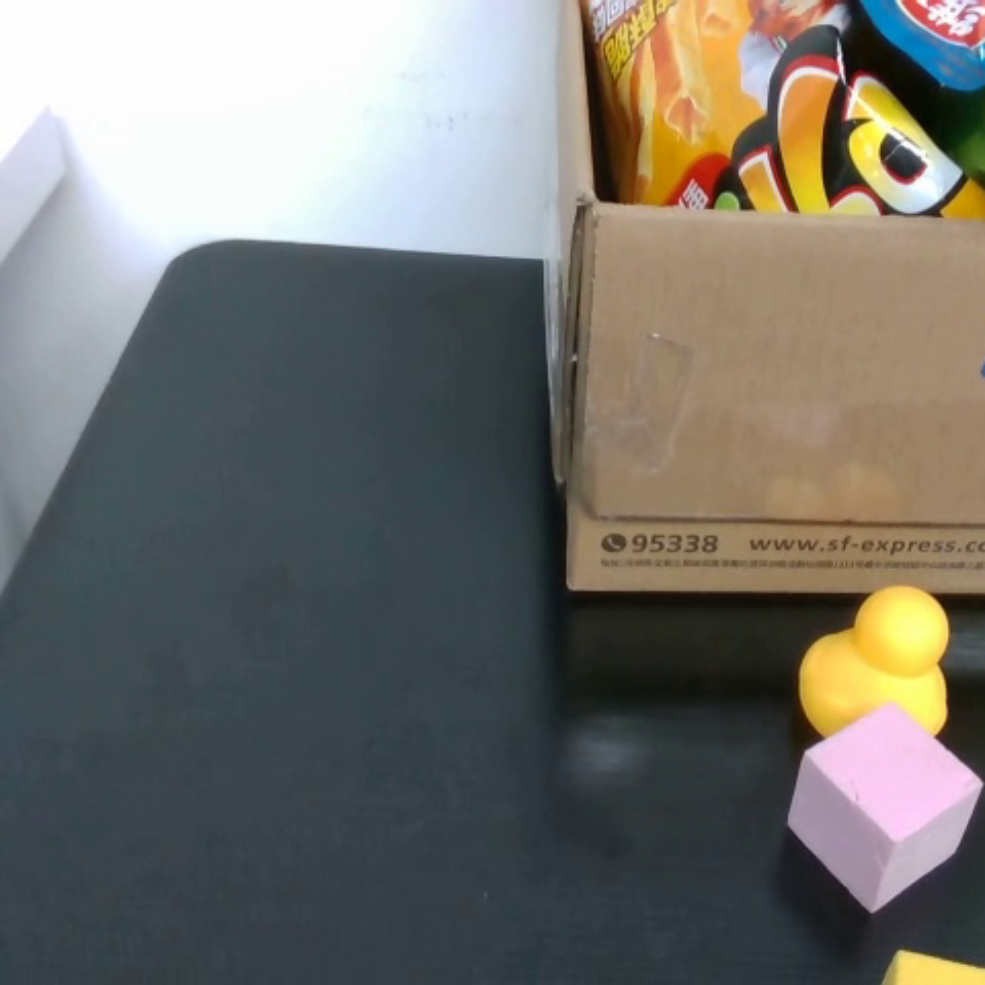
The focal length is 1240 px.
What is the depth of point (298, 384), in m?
0.531
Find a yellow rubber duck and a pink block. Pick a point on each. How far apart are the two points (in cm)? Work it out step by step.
Yellow rubber duck: at (862, 667), depth ~ 39.6 cm
Pink block: at (885, 801), depth ~ 34.5 cm
Offset in the image plane ~ 3.0 cm
Depth offset = 39.6 - 34.5 = 5.1 cm
Total distance = sqrt(offset in the image plane**2 + depth offset**2) = sqrt(3.0**2 + 5.1**2) = 5.9 cm
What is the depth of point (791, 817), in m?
0.374
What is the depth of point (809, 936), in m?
0.347
